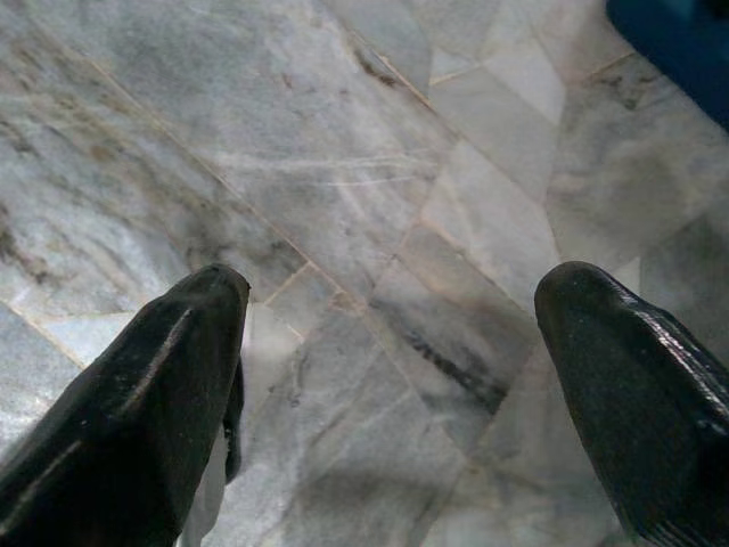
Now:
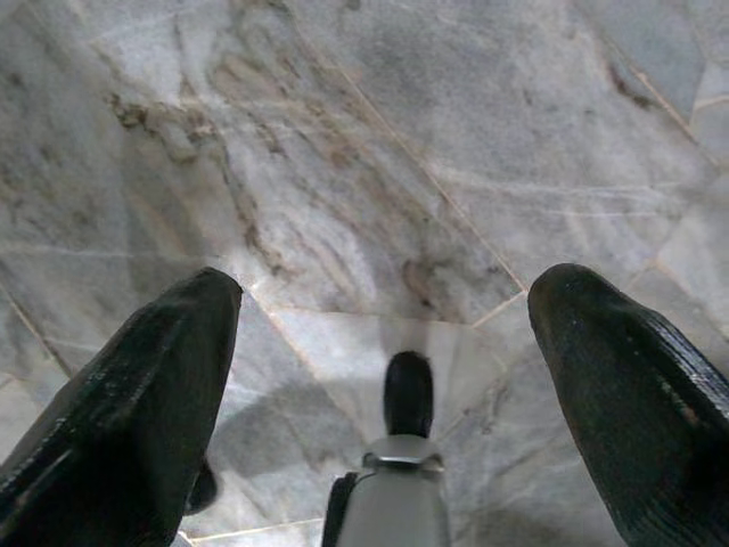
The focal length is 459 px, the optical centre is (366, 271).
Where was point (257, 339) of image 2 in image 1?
[27, 357]
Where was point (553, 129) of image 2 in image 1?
[314, 109]
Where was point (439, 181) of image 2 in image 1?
[211, 166]
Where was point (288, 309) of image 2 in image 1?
[61, 318]
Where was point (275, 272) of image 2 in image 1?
[40, 281]
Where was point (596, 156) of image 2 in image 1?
[356, 131]
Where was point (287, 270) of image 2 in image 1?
[55, 276]
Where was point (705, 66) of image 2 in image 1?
[432, 50]
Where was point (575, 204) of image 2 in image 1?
[344, 175]
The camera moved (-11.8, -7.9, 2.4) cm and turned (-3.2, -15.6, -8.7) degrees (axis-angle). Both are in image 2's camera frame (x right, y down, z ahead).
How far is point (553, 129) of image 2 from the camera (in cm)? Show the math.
In image 1: (314, 109)
Lens distortion: small
Without the rotation = (314, 109) rotated by (3.2, 15.6, 8.7) degrees = (468, 80)
Parallax in x = 468 - 553 = -85 px
Pixels from centre = 468 - 366 = 102 px
Depth = (focal length × move right - pixels from centre × move ahead) / parallax = (459 × (-11.8) - 102 × 2.4) / (-85) = (-5416.2 - 244.8) / (-85) = -5661 / (-85) = 66.6 cm
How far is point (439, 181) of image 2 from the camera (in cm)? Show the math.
In image 1: (211, 166)
Lens distortion: small
Without the rotation = (211, 166) rotated by (3.2, 15.6, 8.7) degrees = (358, 132)
Parallax in x = 358 - 439 = -81 px
Pixels from centre = 358 - 366 = -8 px
Depth = (focal length × move right - pixels from centre × move ahead) / parallax = (459 × (-11.8) - (-8) × 2.4) / (-81) = (-5416.2 - (-19.2)) / (-81) = -5397 / (-81) = 66.6 cm
